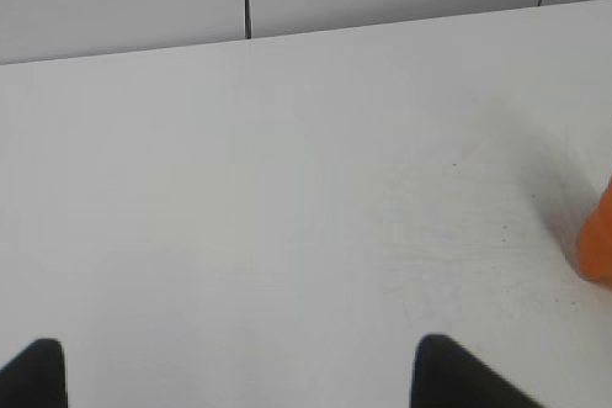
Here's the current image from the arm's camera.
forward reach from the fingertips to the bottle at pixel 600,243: 30.8 centimeters
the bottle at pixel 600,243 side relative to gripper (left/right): Right
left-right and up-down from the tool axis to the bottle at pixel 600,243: 26.9 centimeters to the right, 11.2 centimeters down
